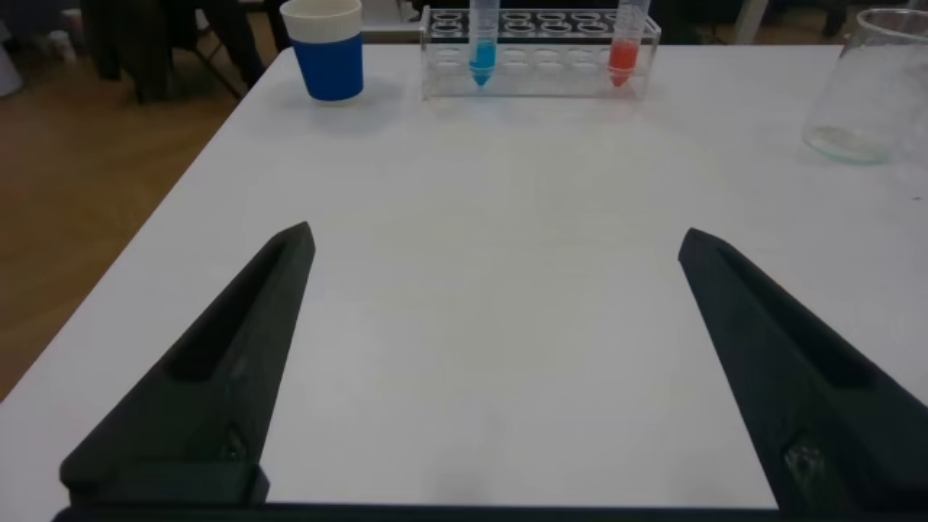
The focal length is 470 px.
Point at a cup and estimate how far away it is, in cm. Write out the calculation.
Pixel: (324, 21)
Endpoints: (294, 51), (361, 49)
Size in the image = sqrt((361 - 294)^2 + (51 - 49)^2) = 67 px
Real size ≈ 6.3 cm
Distance from the camera = focal length * real size / size in the image = 470 * 6.3 / 67 = 44.2 cm
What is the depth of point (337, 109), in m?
0.483
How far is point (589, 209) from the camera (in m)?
0.362
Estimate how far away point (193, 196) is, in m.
0.375
